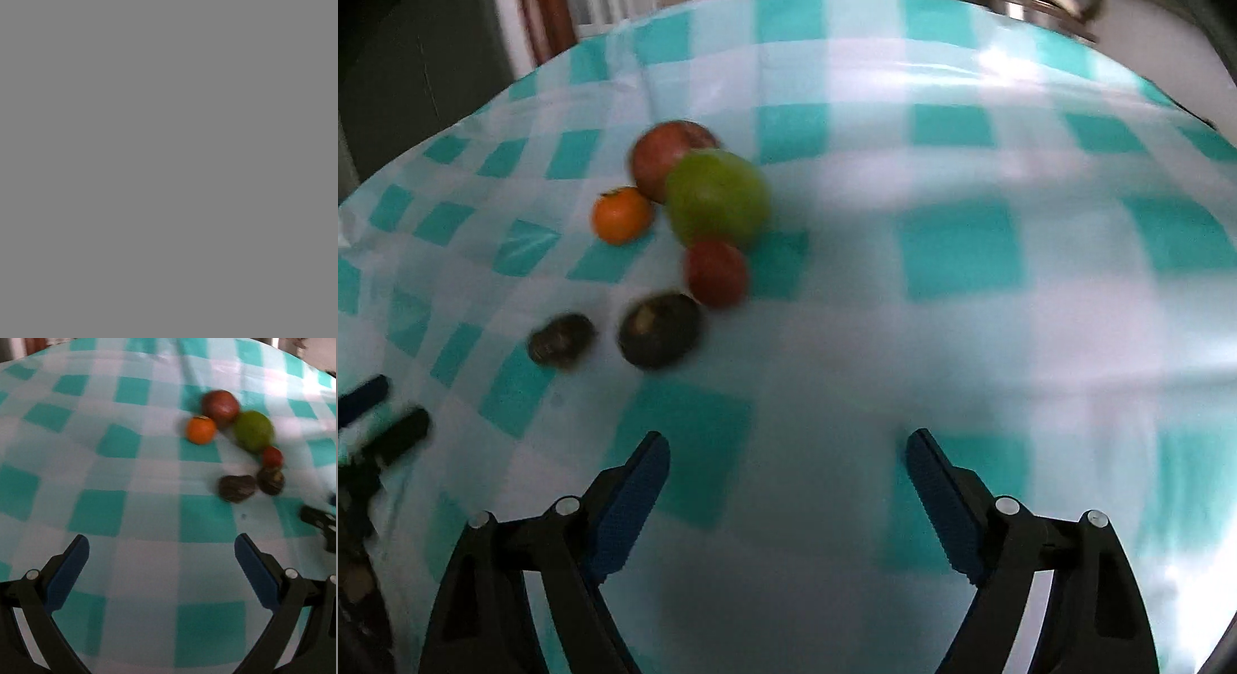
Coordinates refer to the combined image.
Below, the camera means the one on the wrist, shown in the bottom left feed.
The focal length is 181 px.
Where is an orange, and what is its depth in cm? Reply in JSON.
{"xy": [200, 429], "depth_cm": 23.2}
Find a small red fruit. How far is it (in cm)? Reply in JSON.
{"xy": [272, 457], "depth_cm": 20.2}
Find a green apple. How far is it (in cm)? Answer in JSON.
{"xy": [253, 435], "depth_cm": 21.5}
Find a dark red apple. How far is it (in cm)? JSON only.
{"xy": [220, 407], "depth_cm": 22.9}
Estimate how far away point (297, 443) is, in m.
0.23
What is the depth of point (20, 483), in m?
0.16
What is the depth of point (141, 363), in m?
0.26
